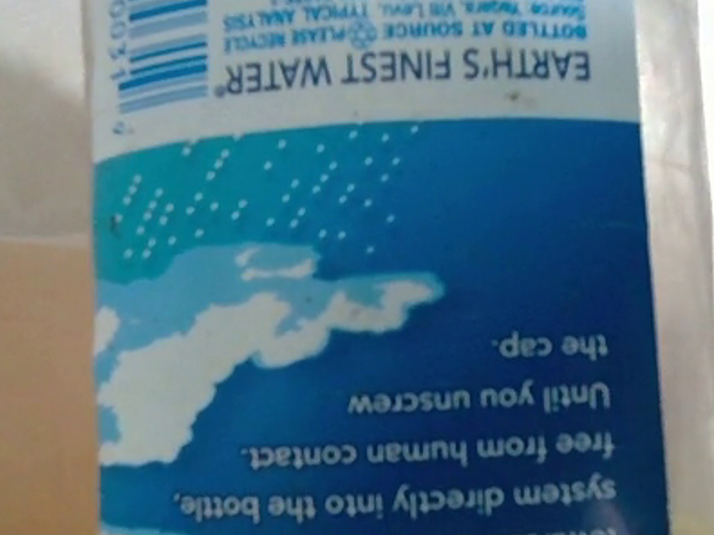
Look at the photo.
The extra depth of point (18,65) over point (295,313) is 12 inches.
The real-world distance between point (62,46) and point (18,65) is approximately 1 inch.
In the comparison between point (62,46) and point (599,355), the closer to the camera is point (599,355).
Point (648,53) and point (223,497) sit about 2 inches from each other.
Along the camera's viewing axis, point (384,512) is 2 inches out.
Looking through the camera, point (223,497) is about 2 inches away.
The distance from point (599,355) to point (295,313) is 1 inch.
